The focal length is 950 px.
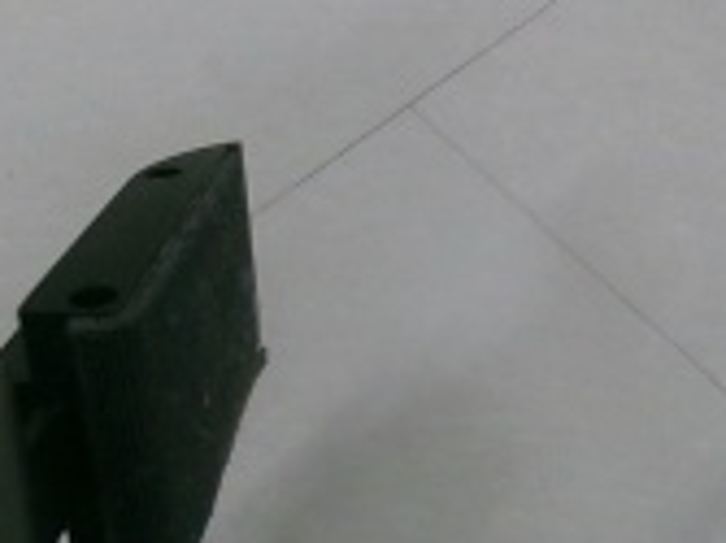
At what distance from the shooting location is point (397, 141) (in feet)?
0.516

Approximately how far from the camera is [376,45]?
0.167 meters

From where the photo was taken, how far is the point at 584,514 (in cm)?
12.6

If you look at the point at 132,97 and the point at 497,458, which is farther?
the point at 132,97

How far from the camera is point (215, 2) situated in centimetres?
17.4

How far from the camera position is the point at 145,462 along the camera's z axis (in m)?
0.083

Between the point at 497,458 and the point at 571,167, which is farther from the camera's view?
the point at 571,167

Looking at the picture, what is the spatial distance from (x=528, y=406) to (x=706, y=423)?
26 millimetres

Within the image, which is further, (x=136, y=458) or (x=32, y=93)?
(x=32, y=93)

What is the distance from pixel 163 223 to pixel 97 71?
84 millimetres

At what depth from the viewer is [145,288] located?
8.2cm

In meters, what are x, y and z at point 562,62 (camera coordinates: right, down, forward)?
(0.035, -0.036, 0.164)

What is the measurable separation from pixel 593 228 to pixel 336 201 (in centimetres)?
4.1

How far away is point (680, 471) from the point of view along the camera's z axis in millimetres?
128

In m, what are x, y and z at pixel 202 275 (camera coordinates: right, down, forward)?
(-0.016, 0.001, 0.095)

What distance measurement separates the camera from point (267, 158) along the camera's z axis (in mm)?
157

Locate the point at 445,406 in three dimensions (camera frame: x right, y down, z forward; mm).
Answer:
(12, 19, 135)

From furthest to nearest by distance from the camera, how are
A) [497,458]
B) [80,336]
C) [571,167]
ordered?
[571,167]
[497,458]
[80,336]

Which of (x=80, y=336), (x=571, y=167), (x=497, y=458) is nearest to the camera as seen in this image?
(x=80, y=336)

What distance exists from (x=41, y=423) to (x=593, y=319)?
3.38 inches

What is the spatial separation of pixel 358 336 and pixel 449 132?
0.040 m

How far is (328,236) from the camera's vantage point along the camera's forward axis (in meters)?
0.149

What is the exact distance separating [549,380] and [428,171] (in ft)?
0.133
